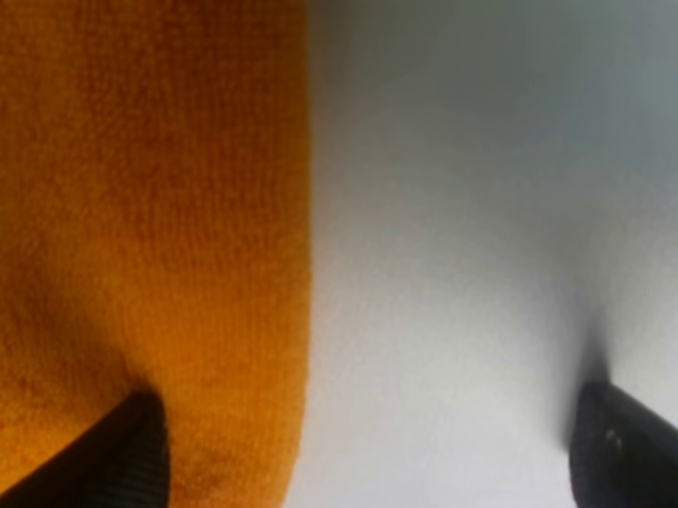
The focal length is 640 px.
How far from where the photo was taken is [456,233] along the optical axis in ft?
0.352

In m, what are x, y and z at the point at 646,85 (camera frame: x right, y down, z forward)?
(0.043, -0.023, 0.091)

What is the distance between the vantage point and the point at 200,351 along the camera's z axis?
0.116 metres

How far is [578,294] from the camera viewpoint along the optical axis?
0.109 meters

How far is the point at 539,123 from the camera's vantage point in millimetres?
96

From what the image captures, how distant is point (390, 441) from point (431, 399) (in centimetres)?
1.5

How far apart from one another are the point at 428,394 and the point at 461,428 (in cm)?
1.0

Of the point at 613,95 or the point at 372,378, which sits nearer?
the point at 613,95

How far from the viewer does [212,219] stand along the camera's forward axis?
0.347 ft

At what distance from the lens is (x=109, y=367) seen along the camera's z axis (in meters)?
0.117

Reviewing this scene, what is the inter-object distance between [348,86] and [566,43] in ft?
0.103

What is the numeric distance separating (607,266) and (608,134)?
0.023m

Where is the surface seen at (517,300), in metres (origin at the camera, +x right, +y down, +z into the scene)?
(0.031, 0.008, 0.112)

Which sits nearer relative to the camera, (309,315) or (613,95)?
(613,95)

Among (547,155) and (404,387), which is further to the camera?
(404,387)

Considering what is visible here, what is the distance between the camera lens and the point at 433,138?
3.92 inches

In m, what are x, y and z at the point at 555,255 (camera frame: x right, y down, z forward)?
(0.036, 0.001, 0.107)

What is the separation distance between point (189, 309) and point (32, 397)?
0.036m

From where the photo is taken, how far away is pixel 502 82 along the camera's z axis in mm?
94

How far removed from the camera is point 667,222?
0.100 metres

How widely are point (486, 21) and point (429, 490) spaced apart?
95 mm
